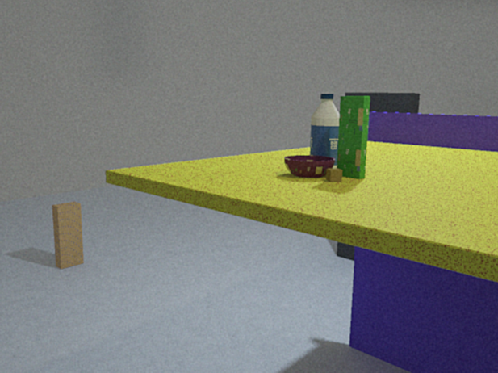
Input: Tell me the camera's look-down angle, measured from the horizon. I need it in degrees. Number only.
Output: 11
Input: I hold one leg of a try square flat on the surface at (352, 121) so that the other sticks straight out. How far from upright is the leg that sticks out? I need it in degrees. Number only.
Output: 90
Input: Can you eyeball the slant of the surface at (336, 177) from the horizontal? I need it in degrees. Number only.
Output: 90
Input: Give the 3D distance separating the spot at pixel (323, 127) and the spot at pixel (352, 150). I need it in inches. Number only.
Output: 4
